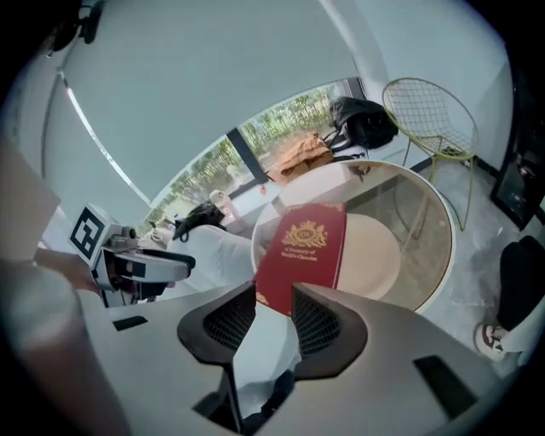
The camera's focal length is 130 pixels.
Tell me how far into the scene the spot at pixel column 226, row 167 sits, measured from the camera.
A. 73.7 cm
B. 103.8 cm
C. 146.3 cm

B. 103.8 cm

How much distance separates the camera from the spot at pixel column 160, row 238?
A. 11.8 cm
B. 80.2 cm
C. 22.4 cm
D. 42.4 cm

B. 80.2 cm

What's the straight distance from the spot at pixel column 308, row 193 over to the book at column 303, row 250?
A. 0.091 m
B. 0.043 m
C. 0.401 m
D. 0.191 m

C. 0.401 m

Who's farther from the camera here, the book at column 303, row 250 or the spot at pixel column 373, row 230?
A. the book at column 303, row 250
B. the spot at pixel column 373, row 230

B. the spot at pixel column 373, row 230

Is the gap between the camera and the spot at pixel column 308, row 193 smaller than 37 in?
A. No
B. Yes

B. Yes

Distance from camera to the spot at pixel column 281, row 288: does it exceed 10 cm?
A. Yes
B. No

A. Yes

